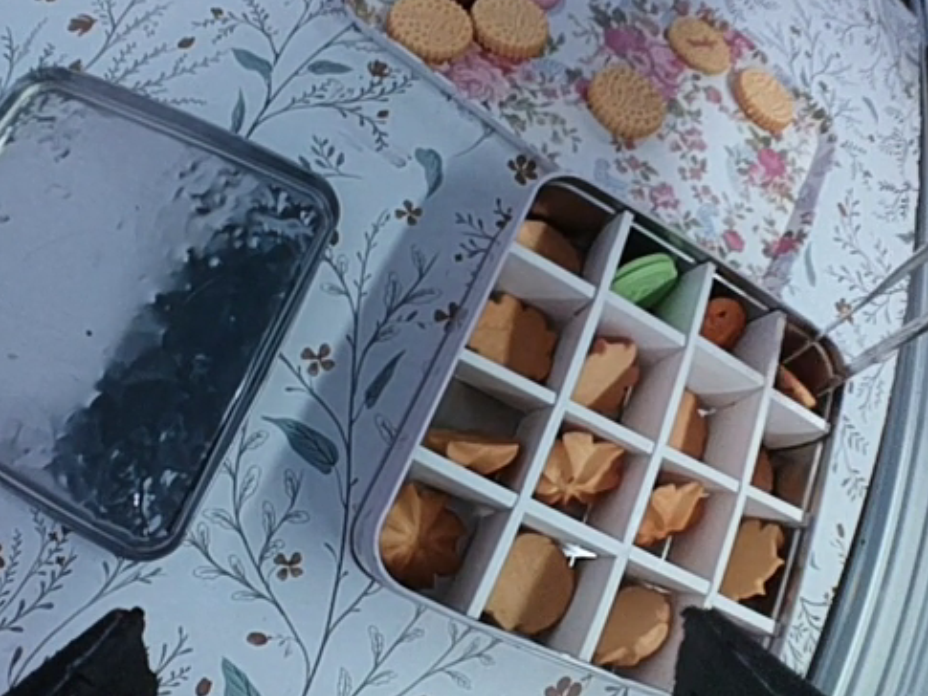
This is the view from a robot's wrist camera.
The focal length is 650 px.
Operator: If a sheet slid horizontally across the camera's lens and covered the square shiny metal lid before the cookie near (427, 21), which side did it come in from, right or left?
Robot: Left
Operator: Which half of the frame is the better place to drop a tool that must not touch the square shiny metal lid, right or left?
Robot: Right
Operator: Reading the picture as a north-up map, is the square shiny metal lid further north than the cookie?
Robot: No
